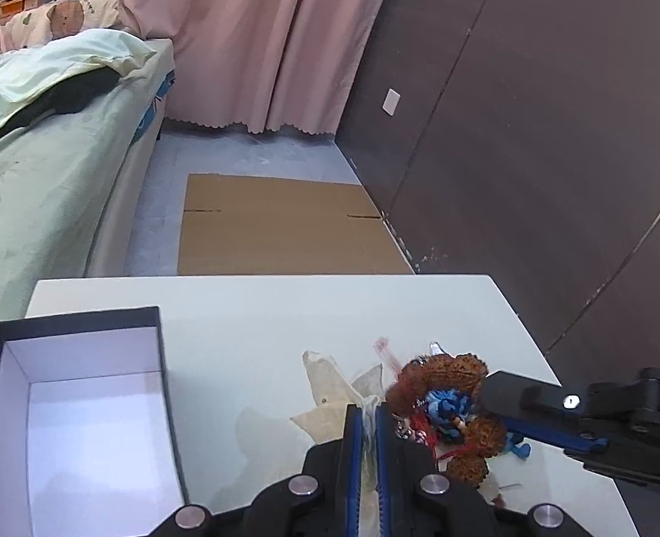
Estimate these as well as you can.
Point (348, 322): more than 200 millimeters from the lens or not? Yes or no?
yes
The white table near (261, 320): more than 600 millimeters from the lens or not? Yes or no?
no
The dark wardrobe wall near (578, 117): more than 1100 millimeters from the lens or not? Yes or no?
no
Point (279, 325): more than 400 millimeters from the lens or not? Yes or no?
no
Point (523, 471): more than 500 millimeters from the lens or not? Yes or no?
no
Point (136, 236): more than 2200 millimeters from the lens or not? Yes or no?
no
